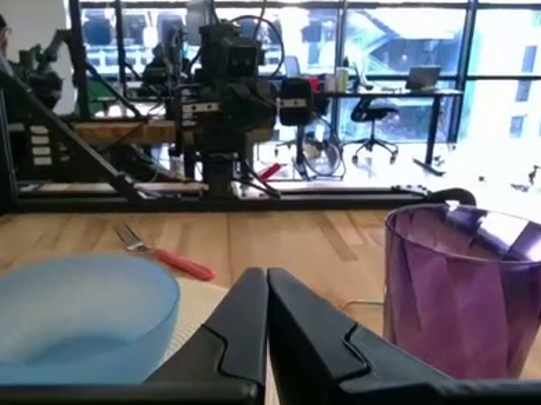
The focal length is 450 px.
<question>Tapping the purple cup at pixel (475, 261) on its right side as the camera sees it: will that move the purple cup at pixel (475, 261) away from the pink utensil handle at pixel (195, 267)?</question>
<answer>no</answer>
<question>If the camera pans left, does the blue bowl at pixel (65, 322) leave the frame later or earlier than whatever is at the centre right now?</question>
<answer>later</answer>
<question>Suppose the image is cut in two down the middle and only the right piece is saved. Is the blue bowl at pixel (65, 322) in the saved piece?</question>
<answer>no</answer>
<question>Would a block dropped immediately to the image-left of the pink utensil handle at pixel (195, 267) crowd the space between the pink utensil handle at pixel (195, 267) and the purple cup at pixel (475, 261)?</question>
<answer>no</answer>
